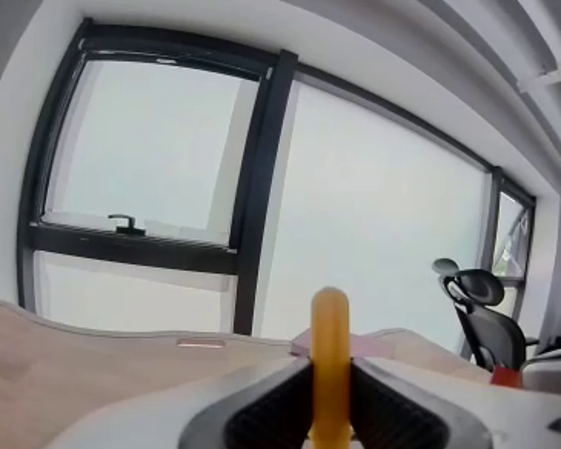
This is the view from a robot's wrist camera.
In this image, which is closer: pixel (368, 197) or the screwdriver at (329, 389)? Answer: The screwdriver at (329, 389)
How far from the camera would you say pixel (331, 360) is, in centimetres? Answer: 9 centimetres
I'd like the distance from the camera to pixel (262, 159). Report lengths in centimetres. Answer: 89 centimetres
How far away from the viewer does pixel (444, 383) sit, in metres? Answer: 0.05 metres
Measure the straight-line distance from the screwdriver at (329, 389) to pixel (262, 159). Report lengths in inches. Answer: 34 inches
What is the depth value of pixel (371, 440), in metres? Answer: 0.07 metres
